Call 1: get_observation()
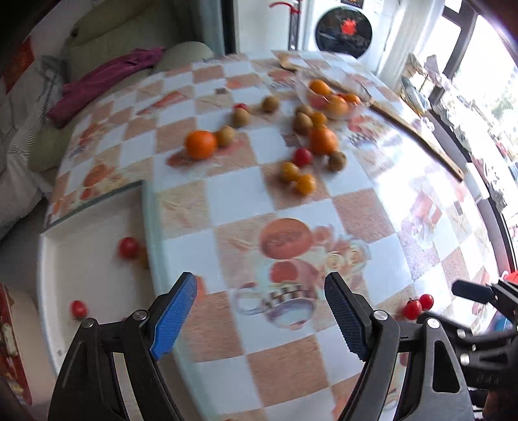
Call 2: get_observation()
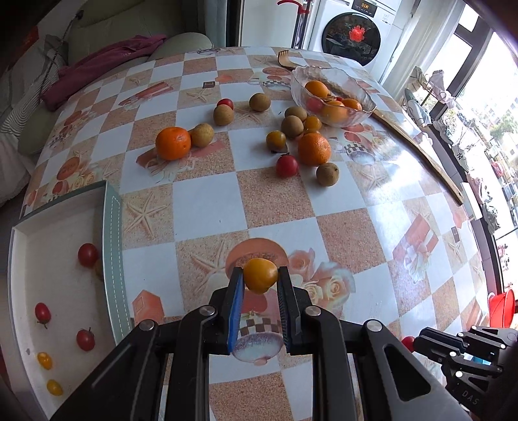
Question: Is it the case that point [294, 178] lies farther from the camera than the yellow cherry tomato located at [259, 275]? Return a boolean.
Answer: true

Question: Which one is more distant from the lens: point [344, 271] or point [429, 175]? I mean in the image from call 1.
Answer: point [429, 175]

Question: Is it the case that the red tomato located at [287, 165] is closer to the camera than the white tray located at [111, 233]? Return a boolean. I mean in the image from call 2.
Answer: false

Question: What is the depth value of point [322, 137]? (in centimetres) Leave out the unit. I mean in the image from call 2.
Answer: 19.2

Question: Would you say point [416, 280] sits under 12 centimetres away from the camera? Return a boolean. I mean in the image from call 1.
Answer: false

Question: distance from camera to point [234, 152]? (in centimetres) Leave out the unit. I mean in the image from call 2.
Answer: 21.0

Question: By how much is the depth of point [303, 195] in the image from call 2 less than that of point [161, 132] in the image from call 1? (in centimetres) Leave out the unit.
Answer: 6.2

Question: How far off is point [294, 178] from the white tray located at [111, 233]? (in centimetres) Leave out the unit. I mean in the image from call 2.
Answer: 18.5

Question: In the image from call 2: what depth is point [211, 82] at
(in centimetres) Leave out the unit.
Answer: 26.9

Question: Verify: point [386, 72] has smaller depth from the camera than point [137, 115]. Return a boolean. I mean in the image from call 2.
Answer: false

